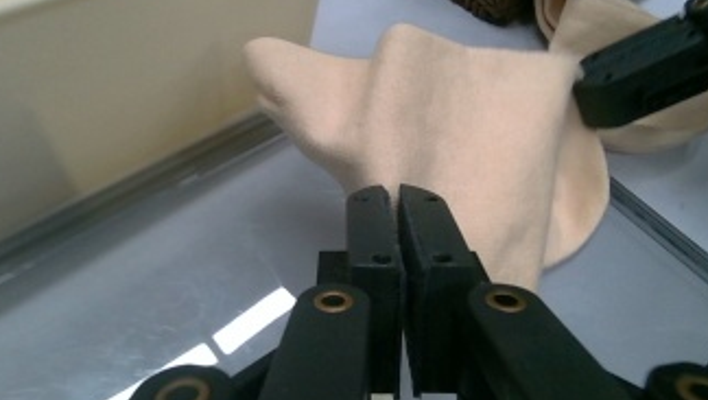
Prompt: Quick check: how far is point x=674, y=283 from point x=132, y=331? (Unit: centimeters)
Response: 19.4 centimeters

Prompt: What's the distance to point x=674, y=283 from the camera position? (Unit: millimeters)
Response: 183 millimeters

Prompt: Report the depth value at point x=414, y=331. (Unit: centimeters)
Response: 7.9 centimeters

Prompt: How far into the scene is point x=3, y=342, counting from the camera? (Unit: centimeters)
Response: 13.2 centimeters

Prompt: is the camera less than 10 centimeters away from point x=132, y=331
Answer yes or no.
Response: no

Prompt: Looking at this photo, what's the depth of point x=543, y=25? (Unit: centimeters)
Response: 24.6 centimeters

